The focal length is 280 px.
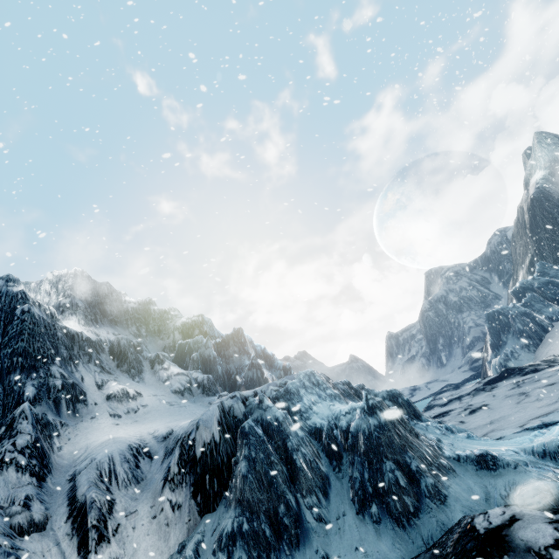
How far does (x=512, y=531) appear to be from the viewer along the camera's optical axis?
3.87 metres

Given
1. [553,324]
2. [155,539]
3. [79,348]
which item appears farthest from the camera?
[553,324]

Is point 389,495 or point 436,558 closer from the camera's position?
point 436,558

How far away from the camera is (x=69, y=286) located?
105ft

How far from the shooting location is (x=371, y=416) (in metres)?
8.47

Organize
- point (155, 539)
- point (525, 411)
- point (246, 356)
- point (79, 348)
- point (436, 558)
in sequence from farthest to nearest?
point (246, 356), point (79, 348), point (525, 411), point (155, 539), point (436, 558)

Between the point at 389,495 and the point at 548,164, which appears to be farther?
the point at 548,164

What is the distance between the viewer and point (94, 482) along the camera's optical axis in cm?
839

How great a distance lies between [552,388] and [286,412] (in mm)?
16544

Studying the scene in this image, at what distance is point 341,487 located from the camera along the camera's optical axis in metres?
7.65

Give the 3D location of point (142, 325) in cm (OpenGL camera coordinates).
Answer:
(-1649, -553, -3372)

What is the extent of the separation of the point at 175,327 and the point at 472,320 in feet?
236

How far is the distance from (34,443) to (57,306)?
81.7 feet

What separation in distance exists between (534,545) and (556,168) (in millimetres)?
66003

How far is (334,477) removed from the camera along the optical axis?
7988mm

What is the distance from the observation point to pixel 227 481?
27.2ft

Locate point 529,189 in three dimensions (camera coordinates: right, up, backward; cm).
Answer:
(4622, 1670, -5162)

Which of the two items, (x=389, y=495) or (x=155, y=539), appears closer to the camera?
(x=389, y=495)

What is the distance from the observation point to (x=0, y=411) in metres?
13.6

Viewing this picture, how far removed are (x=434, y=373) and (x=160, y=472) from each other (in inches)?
3249

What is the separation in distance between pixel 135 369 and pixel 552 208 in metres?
62.5

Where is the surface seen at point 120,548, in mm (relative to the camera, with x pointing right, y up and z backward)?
(-4041, -6831, -7086)

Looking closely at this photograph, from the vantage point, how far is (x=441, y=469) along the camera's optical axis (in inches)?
283
